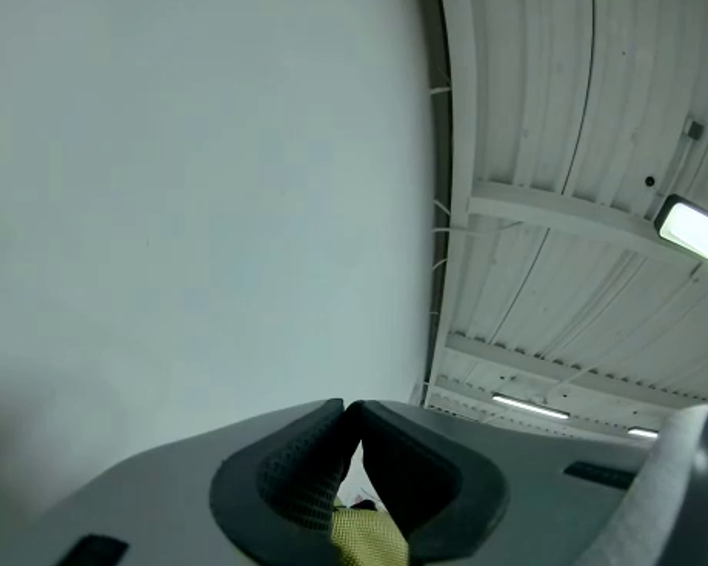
viewer distance to the spot at (x=545, y=368):
6.1 ft
farthest of the spot at (x=507, y=240) and the spot at (x=531, y=223):
The spot at (x=507, y=240)
less depth (the spot at (x=516, y=303) vs the spot at (x=480, y=349)):
The spot at (x=516, y=303)
camera range to the spot at (x=464, y=346):
7.3 ft
